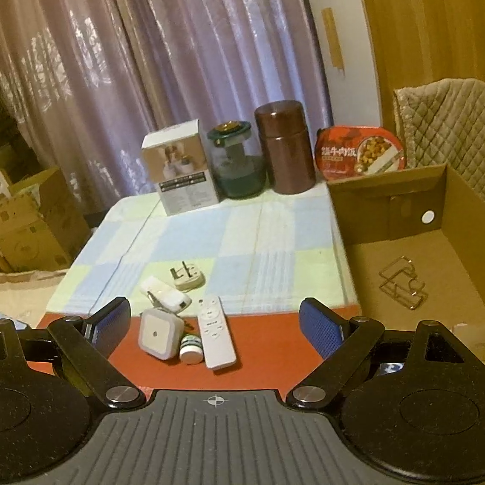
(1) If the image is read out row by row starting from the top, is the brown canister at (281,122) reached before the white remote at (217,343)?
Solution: yes
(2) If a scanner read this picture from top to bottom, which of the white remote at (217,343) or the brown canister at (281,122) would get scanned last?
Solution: the white remote
